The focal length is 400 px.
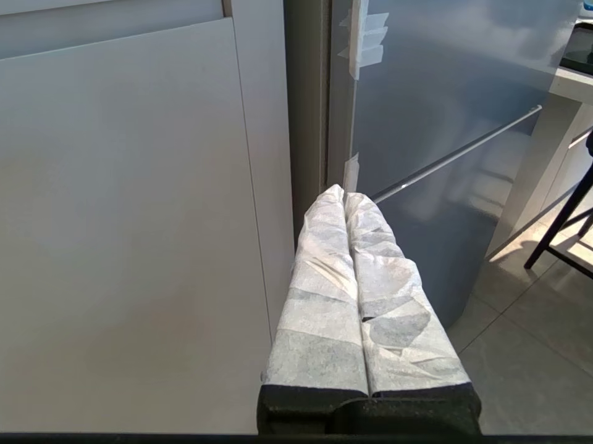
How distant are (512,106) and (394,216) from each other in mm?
349

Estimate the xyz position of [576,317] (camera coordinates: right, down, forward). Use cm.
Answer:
(101.6, 34.7, 142.7)

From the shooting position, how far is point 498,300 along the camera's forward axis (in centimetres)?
149.1

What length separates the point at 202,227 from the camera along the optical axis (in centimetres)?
56.0

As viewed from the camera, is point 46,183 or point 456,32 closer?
point 46,183

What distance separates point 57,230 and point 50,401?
26.9 centimetres

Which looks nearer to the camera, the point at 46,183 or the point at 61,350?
the point at 46,183

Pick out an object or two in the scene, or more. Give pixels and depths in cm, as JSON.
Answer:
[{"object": "beige cabinet door", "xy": [87, 216], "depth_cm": 44.7}]

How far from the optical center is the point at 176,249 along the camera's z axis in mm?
550

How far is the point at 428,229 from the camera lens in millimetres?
829

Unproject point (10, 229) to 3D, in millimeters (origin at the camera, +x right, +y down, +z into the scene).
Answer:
(-283, 8, 405)

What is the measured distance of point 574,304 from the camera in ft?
4.822

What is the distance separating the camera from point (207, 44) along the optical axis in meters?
0.434

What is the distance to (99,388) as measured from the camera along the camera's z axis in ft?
1.946

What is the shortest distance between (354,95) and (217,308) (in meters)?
0.400

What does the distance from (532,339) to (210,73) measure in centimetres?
141.0

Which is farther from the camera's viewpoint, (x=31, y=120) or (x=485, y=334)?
(x=485, y=334)

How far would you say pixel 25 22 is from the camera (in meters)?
0.340
